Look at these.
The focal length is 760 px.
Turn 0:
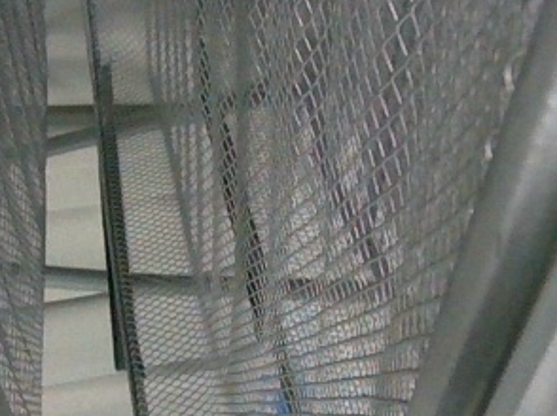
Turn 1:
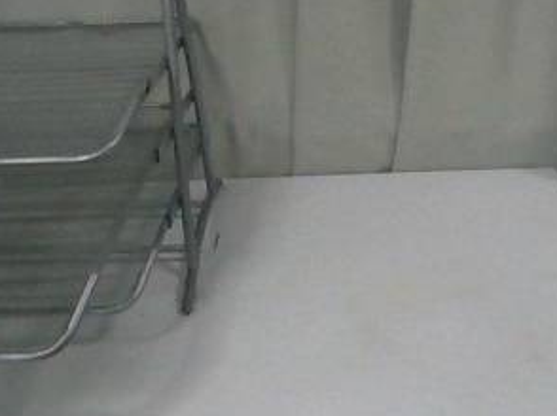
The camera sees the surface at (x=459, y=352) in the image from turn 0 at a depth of 6.8 centimetres.
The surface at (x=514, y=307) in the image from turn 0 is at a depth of 6.4 centimetres.
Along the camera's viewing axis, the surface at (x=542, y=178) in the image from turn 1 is 82.5 centimetres out.
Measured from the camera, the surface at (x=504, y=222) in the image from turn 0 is 6.2 centimetres away.
